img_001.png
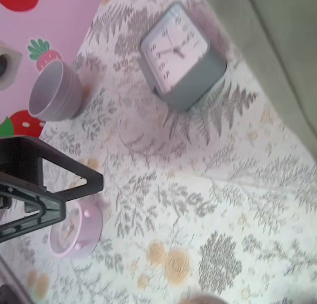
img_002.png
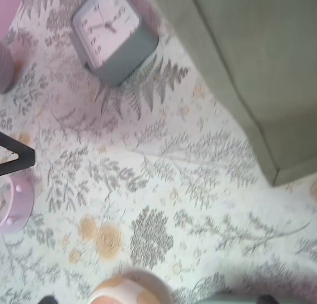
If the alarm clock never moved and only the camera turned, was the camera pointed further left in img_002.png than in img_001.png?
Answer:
no
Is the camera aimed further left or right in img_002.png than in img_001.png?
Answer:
right
